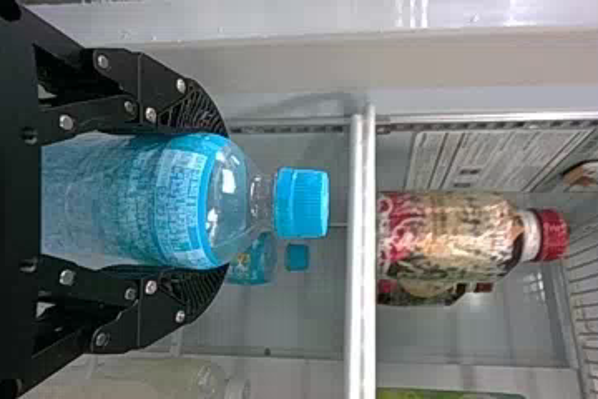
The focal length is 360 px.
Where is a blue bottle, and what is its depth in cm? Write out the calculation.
Pixel: (156, 200)
Edge pixels: (185, 137), (185, 266)
Apparent span = 266 - 137 = 129 px
Physical span ≈ 5.4 cm
Depth = focal length * physical span / apparent span = 360 * 5.4 / 129 = 15.1 cm
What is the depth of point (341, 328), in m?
0.536
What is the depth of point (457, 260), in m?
0.232
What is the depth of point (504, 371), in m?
0.477
